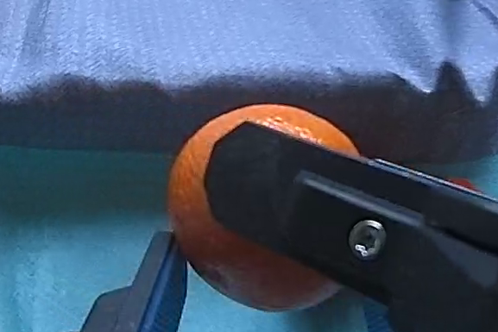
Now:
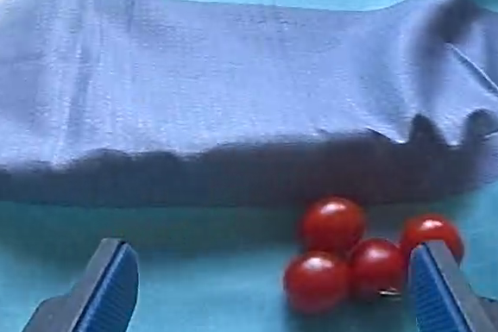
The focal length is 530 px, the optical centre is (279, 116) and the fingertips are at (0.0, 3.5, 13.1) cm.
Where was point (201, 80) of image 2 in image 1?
out of view
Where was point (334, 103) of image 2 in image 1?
[346, 39]
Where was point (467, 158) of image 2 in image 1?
[492, 117]
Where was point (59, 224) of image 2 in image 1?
[6, 169]
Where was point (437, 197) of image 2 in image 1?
[456, 159]
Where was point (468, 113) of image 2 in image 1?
[494, 66]
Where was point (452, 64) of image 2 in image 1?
[471, 10]
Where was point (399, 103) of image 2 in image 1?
[422, 45]
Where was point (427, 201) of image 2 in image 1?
[445, 162]
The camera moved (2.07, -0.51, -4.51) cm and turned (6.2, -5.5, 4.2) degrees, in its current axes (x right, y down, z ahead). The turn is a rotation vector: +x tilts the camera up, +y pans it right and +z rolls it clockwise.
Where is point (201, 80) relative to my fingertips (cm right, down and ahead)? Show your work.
Same point in image 1: out of view, so can't triangulate
Depth by eye ≈ 27.2 cm
Right of the camera = (x − centre x) × depth / focal length = (201 − 279) × 27.2 / 530 = -4.0 cm
Down from the camera = (y − centre y) × depth / focal length = (80 − 116) × 27.2 / 530 = -1.8 cm
From the fingertips = (right, down, depth) − fingertips = (-4.0, -1.8, 27.2) − (0.0, 3.5, 13.1) = (-4.0, -5.3, 14.1) cm
If I closed now, would that point be between the fingertips? no
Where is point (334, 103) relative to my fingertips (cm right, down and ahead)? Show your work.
Same point in image 1: (346, 39)
Lens distortion: small
With the camera's turn undone = (346, 39) rotated by (-6.2, 5.5, -4.2) degrees = (394, 90)
Disparity in x = 394 − 334 = 60 px
Pixels from centre = 394 − 279 = 115 px
Depth = (focal length × move right − pixels from centre × move ahead) / disparity = (530 × 2.07 − 115 × (-4.51)) / 60 = (1097.1 − (-518.65)) / 60 = 1615.75 / 60 = 26.9 cm
Right of the camera = (x − centre x) × depth / focal length = (334 − 279) × 26.9 / 530 = 2.8 cm
Down from the camera = (y − centre y) × depth / focal length = (103 − 116) × 26.9 / 530 = -0.7 cm
From the fingertips = (right, down, depth) − fingertips = (2.8, -0.7, 26.9) − (0.0, 3.5, 13.1) = (2.8, -4.2, 13.8) cm
If I closed now, would that point be between the fingertips? no
